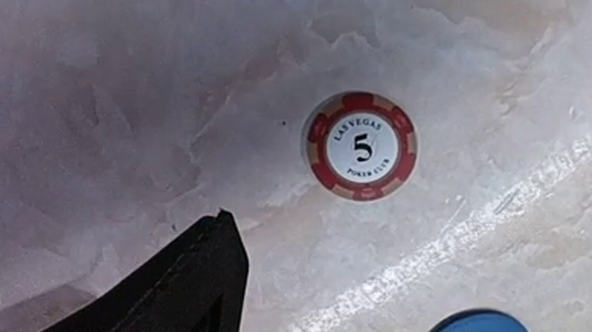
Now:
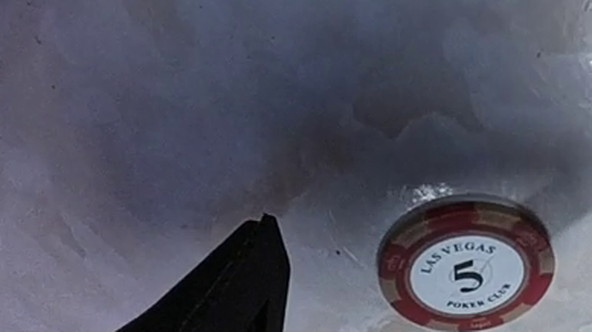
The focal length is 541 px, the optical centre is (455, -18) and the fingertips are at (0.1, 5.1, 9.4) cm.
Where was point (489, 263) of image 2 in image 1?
[376, 138]
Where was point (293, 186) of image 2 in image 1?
[266, 70]
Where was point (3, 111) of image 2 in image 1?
[83, 6]
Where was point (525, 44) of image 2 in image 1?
[406, 0]
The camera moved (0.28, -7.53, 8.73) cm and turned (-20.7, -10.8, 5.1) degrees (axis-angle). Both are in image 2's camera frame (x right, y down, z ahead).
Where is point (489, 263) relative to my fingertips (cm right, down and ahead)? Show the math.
Same point in image 1: (376, 138)
Lens distortion: large, but it mostly cancels out here
With the camera's turn undone = (376, 138) rotated by (20.7, 10.8, -5.1) degrees = (485, -61)
Parallax in y = -61 - 263 = -324 px
Pixels from centre = -61 - (-18) = -43 px
Depth = (focal length × move down - pixels from centre × move ahead) / parallax = (541 × (-7.53) - (-43) × 8.73) / (-324) = (-4073.73 - (-375.39)) / (-324) = -3698.34 / (-324) = 11.4 cm
Right of the camera ≈ 0.8 cm
Down from the camera ≈ 6.6 cm
From the fingertips = (right, down, depth) - fingertips = (0.8, 6.6, 11.4) - (0.1, 5.1, 9.4) = (0.7, 1.5, 2.0) cm
If I closed now, would that point be between the fingertips? no
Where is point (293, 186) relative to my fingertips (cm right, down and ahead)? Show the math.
Same point in image 1: (266, 70)
Lens distortion: large, but it mostly cancels out here
With the camera's turn undone = (266, 70) rotated by (20.7, 10.8, -5.1) degrees = (375, -116)
Parallax in y = -116 - 186 = -302 px
Pixels from centre = -116 - (-18) = -98 px
Depth = (focal length × move down - pixels from centre × move ahead) / parallax = (541 × (-7.53) - (-98) × 8.73) / (-302) = (-4073.73 - (-855.54)) / (-302) = -3218.19 / (-302) = 10.7 cm
Right of the camera ≈ -3.4 cm
Down from the camera ≈ 4.4 cm
From the fingertips = (right, down, depth) - fingertips = (-3.4, 4.4, 10.7) - (0.1, 5.1, 9.4) = (-3.5, -0.7, 1.3) cm
If I closed now, would that point be between the fingertips? maybe
